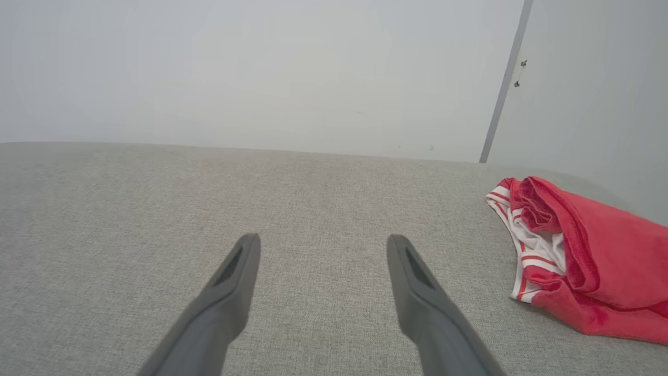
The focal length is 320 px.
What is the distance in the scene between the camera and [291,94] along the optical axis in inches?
24.73

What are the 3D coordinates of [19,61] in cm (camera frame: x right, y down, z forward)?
(-68.1, -27.3, 63.6)

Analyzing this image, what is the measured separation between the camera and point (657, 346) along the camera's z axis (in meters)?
0.22

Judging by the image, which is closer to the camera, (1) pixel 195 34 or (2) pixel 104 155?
(2) pixel 104 155

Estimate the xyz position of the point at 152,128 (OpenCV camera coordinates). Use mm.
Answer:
(-400, -131, 685)

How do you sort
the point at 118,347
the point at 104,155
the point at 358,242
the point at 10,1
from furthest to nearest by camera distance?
1. the point at 10,1
2. the point at 104,155
3. the point at 358,242
4. the point at 118,347

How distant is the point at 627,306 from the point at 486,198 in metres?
0.16

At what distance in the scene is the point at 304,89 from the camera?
24.46 inches

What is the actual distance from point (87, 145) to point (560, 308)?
2.066 ft

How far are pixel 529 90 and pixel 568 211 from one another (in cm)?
50.7

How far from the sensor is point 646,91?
64.1cm

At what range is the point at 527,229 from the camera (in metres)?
0.29

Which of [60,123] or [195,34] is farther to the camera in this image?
[60,123]

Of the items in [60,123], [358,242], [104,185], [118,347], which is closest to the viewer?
[118,347]

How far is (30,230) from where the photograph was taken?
0.931ft

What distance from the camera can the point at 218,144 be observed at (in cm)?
68.9

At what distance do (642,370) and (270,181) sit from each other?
343 millimetres

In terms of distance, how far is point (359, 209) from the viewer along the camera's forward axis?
1.074ft

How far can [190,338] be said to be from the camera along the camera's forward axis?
0.07 m

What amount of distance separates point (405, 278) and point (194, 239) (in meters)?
0.24

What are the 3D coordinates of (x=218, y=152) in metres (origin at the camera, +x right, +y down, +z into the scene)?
(-0.170, -0.053, 0.465)

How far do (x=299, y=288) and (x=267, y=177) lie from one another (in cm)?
17.4

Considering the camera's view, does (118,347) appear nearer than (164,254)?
Yes
